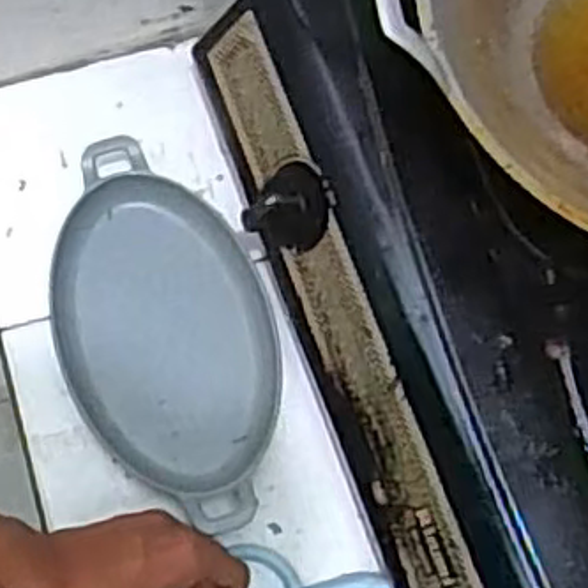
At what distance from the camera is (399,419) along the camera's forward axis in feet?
2.036

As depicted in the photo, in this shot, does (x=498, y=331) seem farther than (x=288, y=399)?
No

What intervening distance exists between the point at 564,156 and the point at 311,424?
228 mm

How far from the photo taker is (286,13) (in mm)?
663

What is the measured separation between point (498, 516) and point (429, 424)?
0.059 m

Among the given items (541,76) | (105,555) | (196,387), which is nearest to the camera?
(105,555)

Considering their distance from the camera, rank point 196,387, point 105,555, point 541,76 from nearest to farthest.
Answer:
point 105,555 → point 541,76 → point 196,387

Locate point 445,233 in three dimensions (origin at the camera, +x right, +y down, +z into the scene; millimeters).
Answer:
(84, -34, 623)

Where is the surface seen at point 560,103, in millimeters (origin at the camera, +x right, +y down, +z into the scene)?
(147, -107, 624)

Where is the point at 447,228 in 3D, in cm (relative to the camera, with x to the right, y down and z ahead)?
(8.5, -3.7, 62.3)

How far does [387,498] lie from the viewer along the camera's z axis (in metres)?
0.631

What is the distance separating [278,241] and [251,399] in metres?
0.108

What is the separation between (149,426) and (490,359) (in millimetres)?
218

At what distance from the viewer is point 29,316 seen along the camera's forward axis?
0.693m

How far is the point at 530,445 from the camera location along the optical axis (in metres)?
0.593

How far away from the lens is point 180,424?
0.688m

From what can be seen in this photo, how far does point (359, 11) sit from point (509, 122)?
120 millimetres

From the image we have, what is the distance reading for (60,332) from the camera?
27.29 inches

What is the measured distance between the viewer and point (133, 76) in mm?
758

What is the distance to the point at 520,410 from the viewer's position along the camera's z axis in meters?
0.598

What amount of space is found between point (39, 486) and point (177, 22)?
0.327m

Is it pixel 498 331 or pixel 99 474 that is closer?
pixel 498 331
